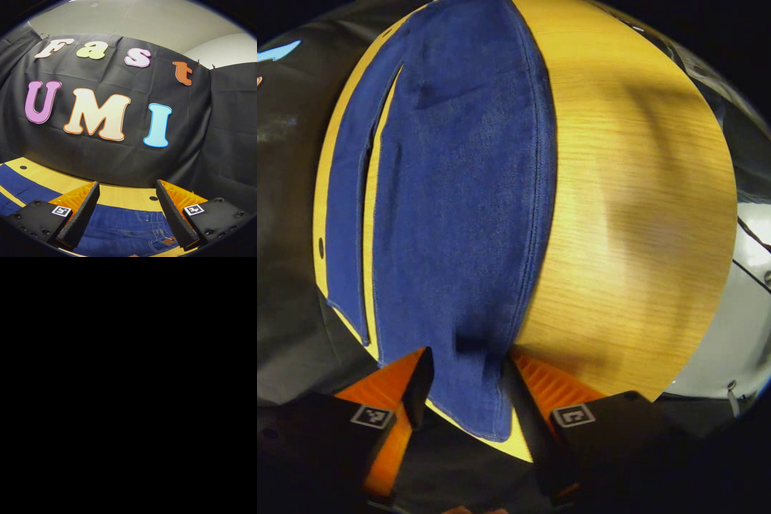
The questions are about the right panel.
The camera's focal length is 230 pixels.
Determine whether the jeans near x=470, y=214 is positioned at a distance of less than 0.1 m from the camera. no
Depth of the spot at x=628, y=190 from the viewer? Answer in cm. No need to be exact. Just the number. 10
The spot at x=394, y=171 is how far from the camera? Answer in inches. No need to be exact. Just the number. 7
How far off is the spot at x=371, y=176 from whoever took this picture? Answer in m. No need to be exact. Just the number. 0.23
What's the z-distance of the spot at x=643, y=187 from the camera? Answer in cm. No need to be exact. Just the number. 9
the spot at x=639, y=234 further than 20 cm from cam no
